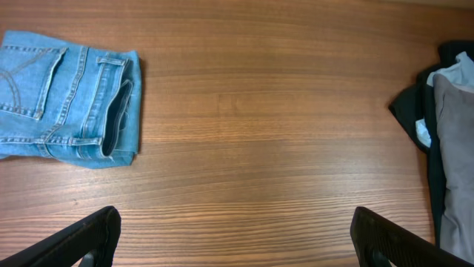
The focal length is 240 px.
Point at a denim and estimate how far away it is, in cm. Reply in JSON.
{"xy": [71, 82], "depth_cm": 41.1}
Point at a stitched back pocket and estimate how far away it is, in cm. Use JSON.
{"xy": [28, 63], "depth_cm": 41.0}
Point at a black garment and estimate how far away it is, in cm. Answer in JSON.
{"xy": [412, 107], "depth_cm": 58.0}
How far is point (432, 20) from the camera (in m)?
0.679
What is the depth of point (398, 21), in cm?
65.4
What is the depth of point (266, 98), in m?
0.526
